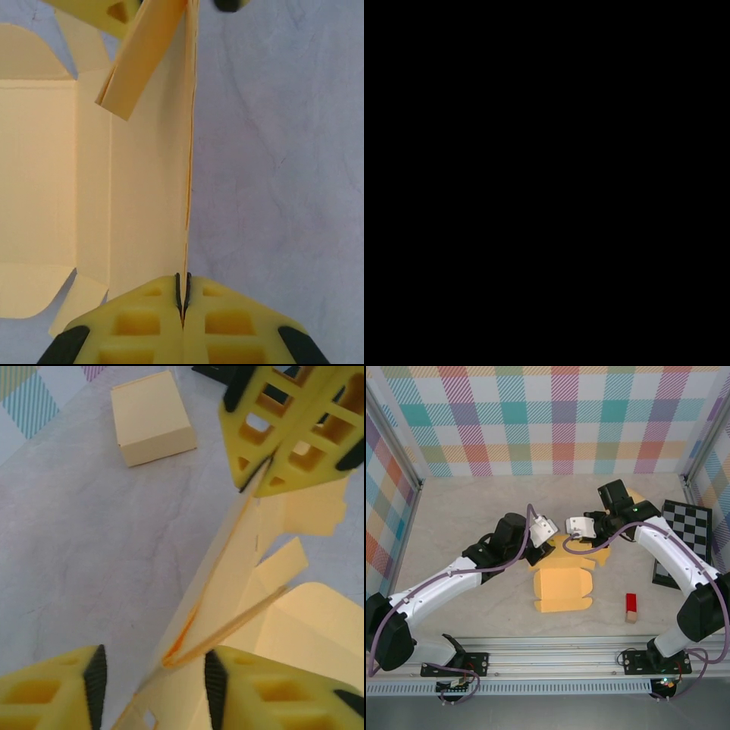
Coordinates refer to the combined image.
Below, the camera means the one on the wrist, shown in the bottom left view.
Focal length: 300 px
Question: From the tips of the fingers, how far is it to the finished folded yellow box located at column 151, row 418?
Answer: 15.7 inches

